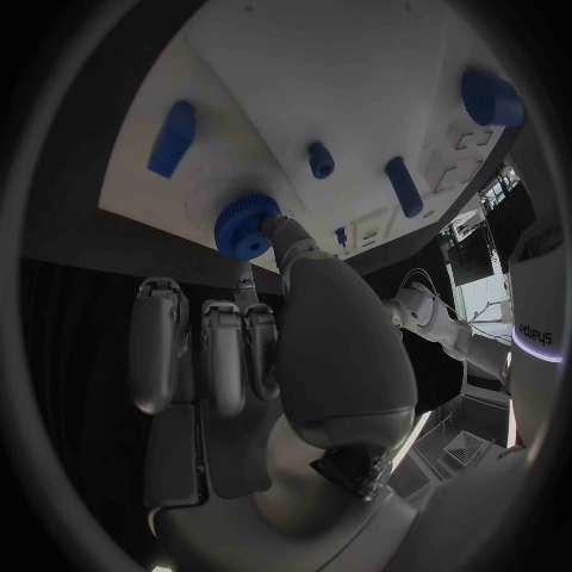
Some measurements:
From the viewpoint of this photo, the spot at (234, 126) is 7 cm away.
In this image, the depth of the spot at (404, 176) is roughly 9 cm.
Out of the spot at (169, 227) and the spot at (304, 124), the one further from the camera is the spot at (169, 227).
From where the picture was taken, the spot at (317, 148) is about 8 cm away.
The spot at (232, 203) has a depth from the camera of 12 cm.
